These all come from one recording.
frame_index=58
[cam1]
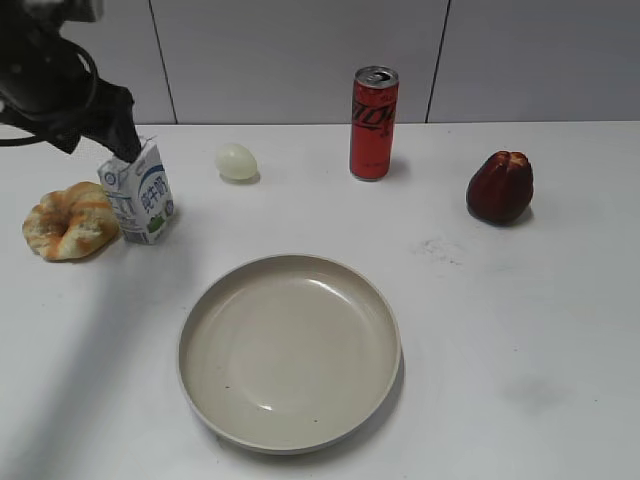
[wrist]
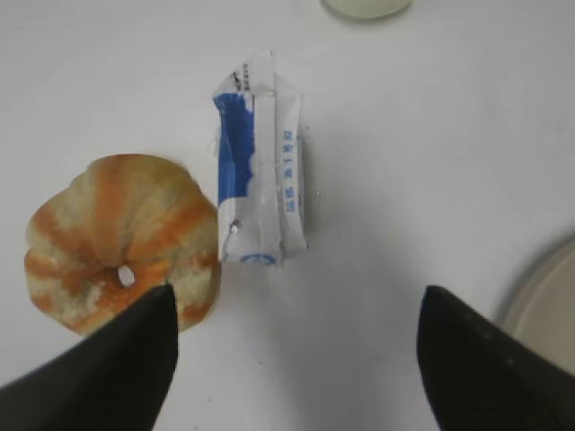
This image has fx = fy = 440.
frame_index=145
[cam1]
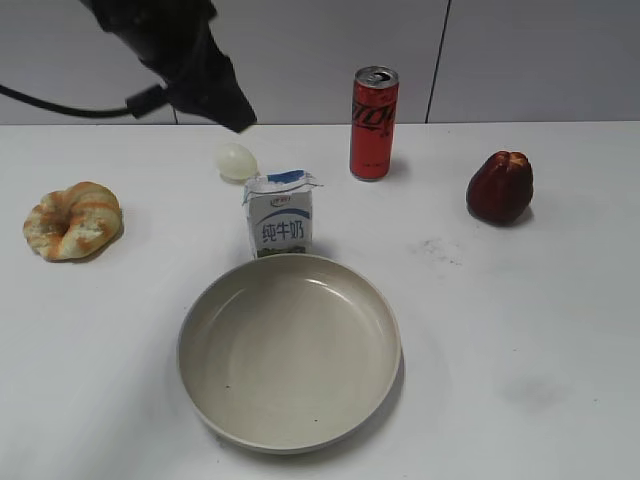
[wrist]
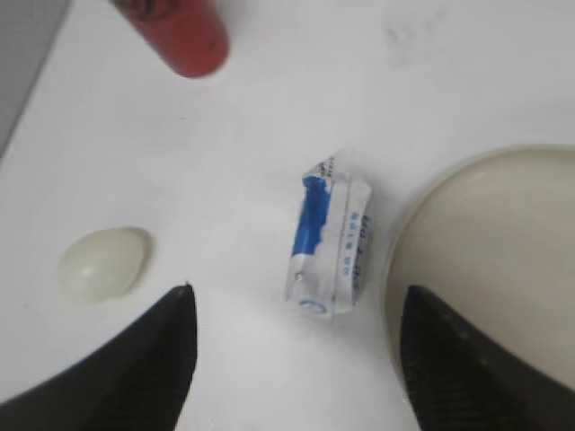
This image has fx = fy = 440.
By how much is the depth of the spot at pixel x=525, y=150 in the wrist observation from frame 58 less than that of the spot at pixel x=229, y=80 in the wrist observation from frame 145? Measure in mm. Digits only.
71
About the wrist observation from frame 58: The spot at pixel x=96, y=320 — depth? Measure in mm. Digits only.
235
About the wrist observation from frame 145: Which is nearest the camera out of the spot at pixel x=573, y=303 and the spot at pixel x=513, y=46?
spot at pixel x=573, y=303
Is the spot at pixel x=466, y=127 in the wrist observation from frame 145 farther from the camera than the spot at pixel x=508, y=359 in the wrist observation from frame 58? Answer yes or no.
Yes.
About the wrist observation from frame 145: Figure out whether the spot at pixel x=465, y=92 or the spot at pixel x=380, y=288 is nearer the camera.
spot at pixel x=380, y=288
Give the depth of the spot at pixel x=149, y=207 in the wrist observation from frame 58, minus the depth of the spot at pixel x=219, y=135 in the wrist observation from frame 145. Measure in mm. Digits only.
-119
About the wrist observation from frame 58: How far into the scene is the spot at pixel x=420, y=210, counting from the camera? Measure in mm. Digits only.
264
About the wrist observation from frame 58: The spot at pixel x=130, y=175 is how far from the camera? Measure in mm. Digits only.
212
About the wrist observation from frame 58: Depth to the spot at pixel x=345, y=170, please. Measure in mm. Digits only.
262
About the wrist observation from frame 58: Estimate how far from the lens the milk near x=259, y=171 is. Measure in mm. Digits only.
158
